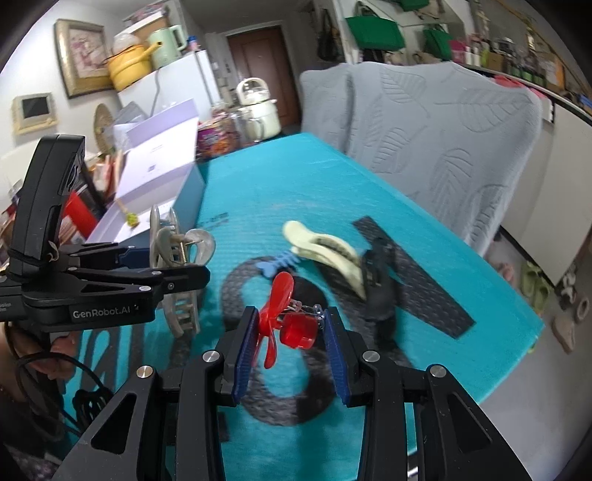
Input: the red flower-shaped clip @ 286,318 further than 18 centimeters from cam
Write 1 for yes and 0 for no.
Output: 0
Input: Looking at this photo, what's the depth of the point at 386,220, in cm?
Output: Depth: 24.1 centimeters.
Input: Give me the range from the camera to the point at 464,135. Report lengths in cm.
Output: The depth is 24.4 centimeters.
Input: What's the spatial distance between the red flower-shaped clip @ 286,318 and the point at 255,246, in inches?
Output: ~6.5 inches
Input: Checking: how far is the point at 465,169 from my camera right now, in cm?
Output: About 25.6 centimeters from the camera.
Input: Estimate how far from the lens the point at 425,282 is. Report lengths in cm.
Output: Roughly 17.1 centimeters.
